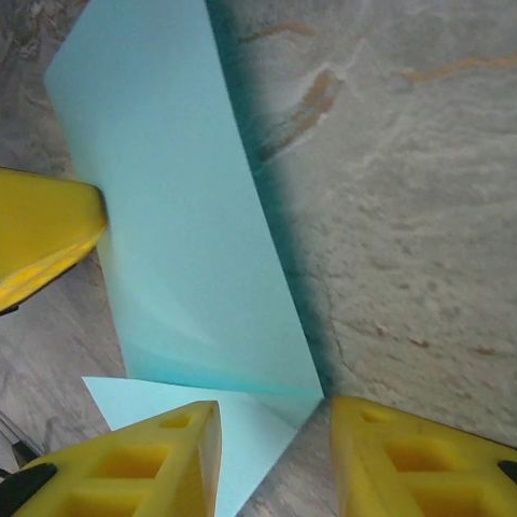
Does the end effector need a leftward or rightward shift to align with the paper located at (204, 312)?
Left
